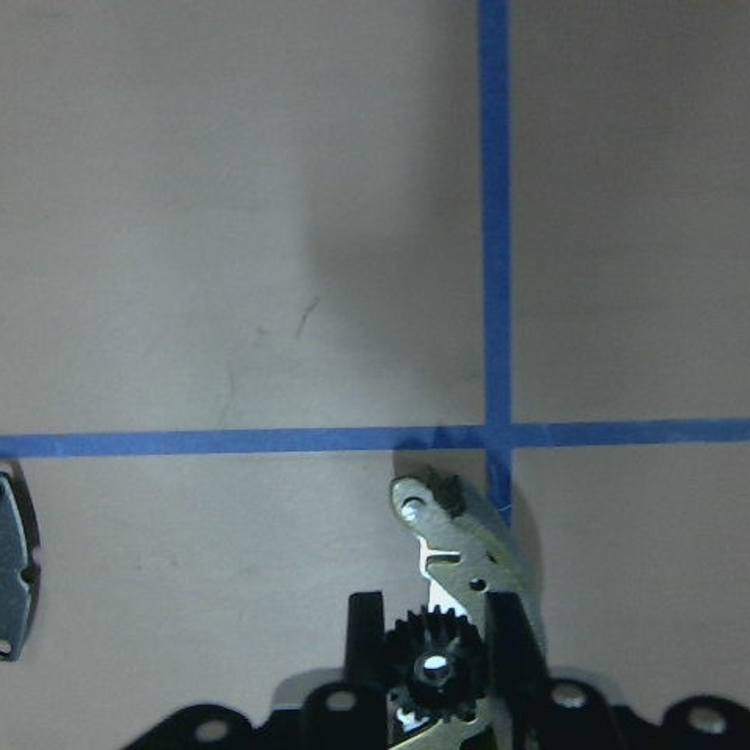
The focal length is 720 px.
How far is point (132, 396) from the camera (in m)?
0.276
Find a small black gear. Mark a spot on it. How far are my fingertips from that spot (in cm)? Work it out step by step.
Where the fingertips would meet: pixel (433, 637), depth ≈ 16.0 cm
Small black gear: pixel (438, 663), depth ≈ 15.5 cm
Ahead = object depth - fingertip depth = 15.5 - 16.0 = -0.5 cm
Right of the fingertips ≈ 0.1 cm
Down from the fingertips ≈ 0.3 cm
Distance = √(ahead² + right² + down²) = √((-0.5)² + 0.1² + 0.3²) = 0.6 cm
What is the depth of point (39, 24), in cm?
23.5
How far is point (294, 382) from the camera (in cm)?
27.4
